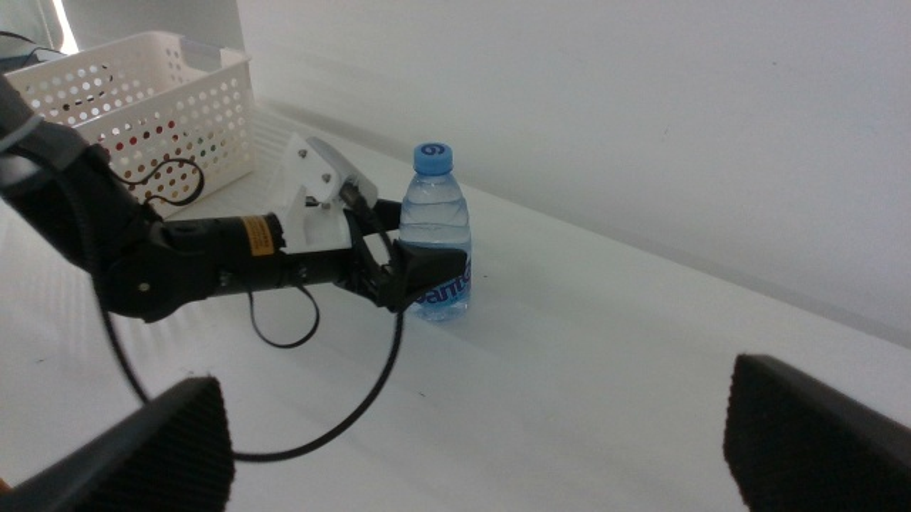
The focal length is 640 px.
The bottle at 434,206 lies roughly 16.7 inches from the fingertips.
